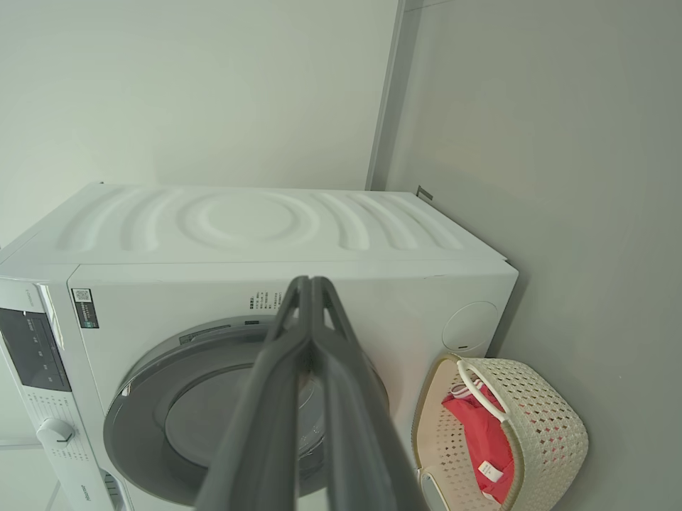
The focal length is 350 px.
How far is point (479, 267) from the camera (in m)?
0.557
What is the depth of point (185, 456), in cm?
67.9
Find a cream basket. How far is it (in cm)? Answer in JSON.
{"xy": [543, 428], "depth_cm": 43.6}
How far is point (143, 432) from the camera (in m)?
0.590
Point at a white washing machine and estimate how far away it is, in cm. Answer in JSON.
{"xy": [133, 289], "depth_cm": 48.5}
